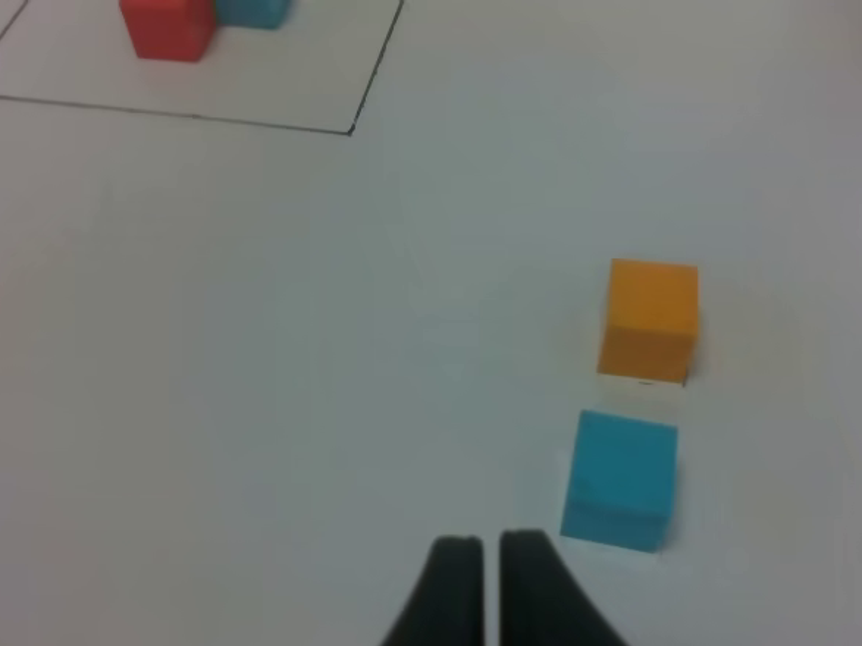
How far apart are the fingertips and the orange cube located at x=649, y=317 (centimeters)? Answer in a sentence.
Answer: I estimate 29.2 cm.
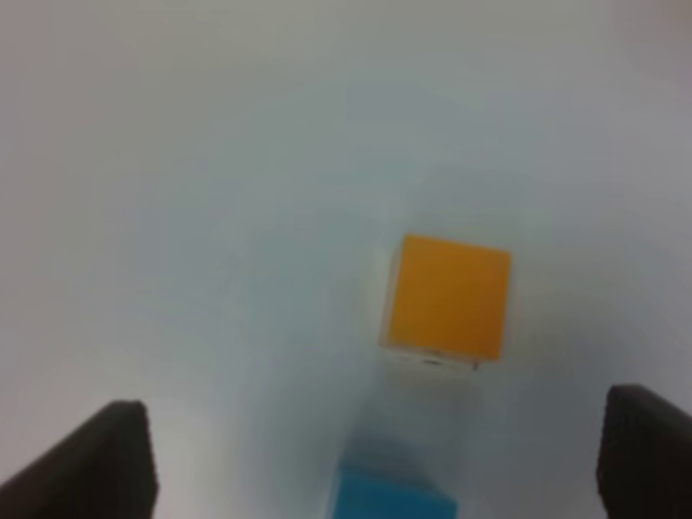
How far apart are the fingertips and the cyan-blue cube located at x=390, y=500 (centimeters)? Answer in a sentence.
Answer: I estimate 11.1 cm.
